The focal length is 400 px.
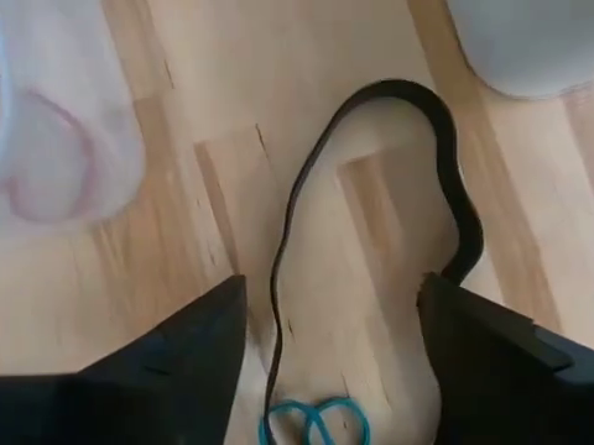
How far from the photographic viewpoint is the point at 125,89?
145 mm

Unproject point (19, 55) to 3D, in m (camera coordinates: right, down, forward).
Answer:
(-0.100, -0.060, 0.145)

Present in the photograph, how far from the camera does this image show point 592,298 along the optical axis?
0.145 metres

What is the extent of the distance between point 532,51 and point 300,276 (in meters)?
0.100

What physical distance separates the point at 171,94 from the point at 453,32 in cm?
10.5

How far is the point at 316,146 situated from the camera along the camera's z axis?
0.473ft

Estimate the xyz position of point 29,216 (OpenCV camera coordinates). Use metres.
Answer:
(-0.096, -0.002, 0.143)

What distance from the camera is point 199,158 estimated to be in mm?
145

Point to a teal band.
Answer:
(317,424)

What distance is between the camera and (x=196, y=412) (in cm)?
6.6

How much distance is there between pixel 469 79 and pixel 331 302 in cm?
9.6

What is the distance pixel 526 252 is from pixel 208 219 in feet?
0.380

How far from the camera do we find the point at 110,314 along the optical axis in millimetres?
143

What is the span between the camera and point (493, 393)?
2.78 inches

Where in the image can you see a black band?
(311, 161)

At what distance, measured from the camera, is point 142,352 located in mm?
62
